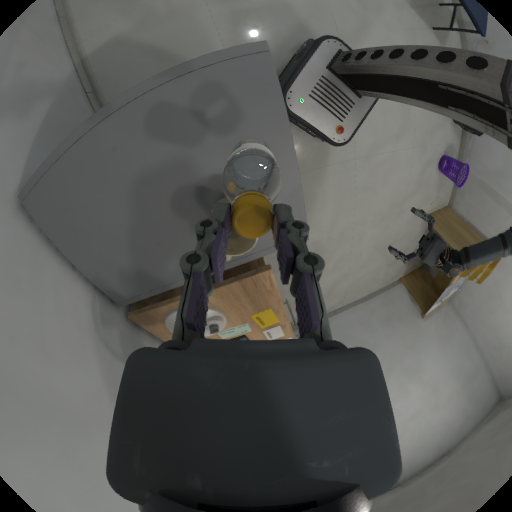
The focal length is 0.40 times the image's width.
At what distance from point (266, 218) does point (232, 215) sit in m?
0.02

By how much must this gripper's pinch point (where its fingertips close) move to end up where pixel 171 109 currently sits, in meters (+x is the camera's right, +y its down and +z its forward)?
(-0.136, -0.222, 0.114)

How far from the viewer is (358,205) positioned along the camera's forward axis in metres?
1.40

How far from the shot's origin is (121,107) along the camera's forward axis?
221mm

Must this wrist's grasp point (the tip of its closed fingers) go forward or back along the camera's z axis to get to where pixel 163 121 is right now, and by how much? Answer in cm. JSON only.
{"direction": "forward", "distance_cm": 12.4}

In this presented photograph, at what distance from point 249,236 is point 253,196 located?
0.03 meters

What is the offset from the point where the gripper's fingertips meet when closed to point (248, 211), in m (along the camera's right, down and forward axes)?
(-0.002, -0.012, -0.003)

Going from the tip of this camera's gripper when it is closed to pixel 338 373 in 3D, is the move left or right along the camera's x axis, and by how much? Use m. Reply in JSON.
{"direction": "right", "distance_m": 0.024}

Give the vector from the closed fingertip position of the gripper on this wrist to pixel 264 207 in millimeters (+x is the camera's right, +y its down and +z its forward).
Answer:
(8, -14, -4)

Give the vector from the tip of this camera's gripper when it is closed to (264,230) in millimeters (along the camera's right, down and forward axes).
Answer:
(9, 0, 8)

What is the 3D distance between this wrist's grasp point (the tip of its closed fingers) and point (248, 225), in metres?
0.006

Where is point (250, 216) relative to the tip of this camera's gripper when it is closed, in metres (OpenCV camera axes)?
(-0.001, -0.009, 0.000)

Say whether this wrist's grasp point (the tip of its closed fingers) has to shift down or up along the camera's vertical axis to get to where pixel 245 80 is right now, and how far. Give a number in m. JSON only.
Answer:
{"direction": "up", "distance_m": 0.268}

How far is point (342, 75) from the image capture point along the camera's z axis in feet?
1.76

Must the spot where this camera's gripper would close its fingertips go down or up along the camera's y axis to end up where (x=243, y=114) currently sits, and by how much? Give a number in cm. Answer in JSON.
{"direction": "up", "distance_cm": 22.2}

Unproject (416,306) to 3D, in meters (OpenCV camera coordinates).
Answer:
(2.230, 0.702, 2.151)

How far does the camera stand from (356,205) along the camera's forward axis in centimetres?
139.2

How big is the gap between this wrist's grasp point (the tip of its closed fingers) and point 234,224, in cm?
1.4

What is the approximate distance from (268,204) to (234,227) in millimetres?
29

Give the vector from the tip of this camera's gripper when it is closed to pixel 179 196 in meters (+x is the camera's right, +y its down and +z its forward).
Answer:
(-0.147, -0.098, 0.229)
